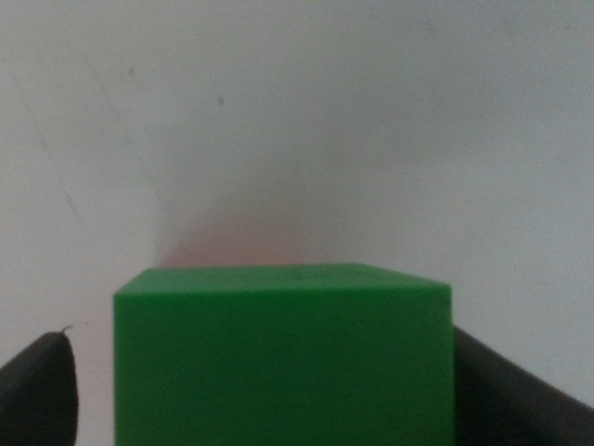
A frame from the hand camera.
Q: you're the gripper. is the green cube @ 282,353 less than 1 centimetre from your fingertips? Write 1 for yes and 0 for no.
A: 0
